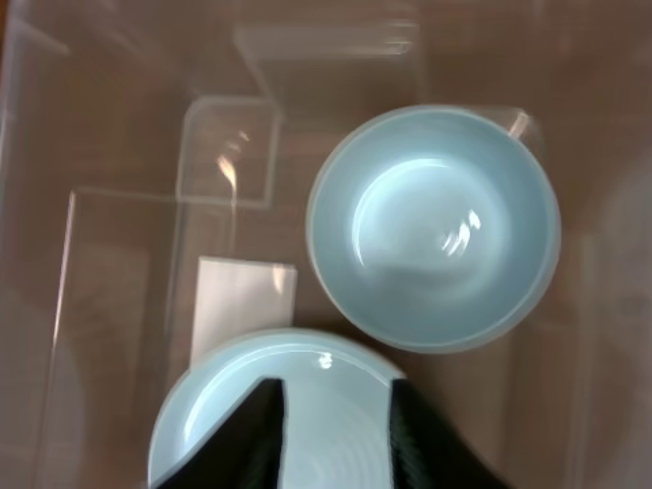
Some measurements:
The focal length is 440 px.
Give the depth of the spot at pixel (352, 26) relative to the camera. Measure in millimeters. 308mm, roughly.
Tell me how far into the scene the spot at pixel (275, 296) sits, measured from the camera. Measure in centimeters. About 30.6cm.
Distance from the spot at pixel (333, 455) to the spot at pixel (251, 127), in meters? About 0.229m apart.
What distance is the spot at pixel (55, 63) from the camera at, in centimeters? The spot at pixel (55, 63) sits about 22.6cm away.
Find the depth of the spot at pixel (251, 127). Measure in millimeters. Maybe 319mm.
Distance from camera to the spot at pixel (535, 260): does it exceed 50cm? nope
